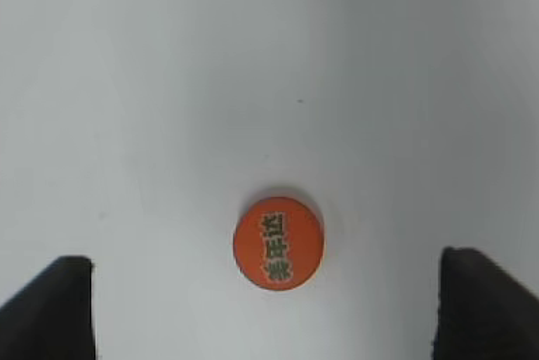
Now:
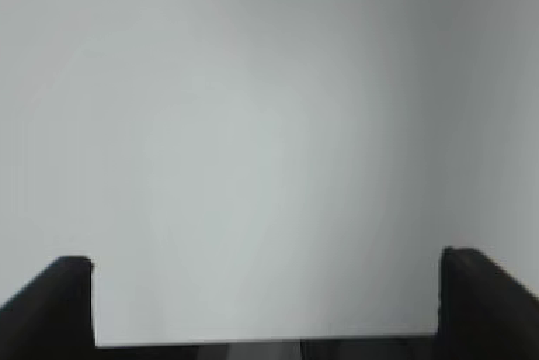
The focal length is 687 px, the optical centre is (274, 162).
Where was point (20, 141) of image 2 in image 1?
out of view
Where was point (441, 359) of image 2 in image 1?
on the gripper
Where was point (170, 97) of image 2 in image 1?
out of view
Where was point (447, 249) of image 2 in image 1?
on the gripper
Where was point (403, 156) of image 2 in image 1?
out of view
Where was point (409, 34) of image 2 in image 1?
out of view
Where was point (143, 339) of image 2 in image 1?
out of view
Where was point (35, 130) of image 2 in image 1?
out of view
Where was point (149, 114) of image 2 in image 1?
out of view
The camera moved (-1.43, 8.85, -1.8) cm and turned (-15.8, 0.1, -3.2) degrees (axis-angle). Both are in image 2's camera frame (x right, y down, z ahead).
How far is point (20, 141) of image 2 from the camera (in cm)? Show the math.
Same point in image 1: out of view, so can't triangulate
Depth ≈ 29.2 cm
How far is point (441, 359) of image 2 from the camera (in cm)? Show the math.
Same point in image 1: it moves with the camera, so can't triangulate
Depth ≈ 11.6 cm
